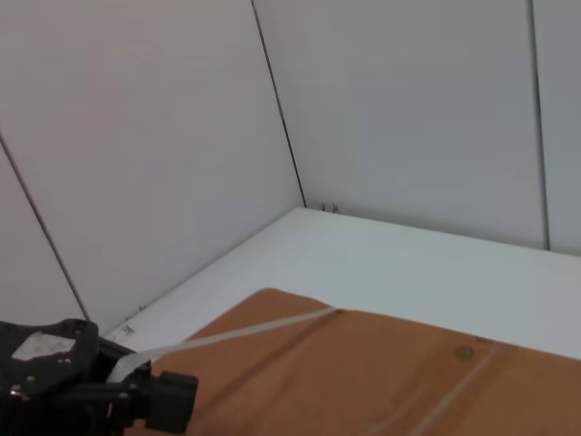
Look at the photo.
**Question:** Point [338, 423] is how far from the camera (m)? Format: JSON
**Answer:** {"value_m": 0.515}

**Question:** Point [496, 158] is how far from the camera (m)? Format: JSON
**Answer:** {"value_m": 0.687}

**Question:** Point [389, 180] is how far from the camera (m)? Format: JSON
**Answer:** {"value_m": 0.840}

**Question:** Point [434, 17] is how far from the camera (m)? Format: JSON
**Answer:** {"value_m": 0.656}

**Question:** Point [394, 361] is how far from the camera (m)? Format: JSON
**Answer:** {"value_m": 0.567}

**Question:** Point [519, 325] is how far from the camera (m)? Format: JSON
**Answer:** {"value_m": 0.590}

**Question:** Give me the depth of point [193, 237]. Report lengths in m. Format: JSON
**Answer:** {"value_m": 0.895}

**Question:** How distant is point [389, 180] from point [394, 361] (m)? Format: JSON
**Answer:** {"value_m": 0.338}

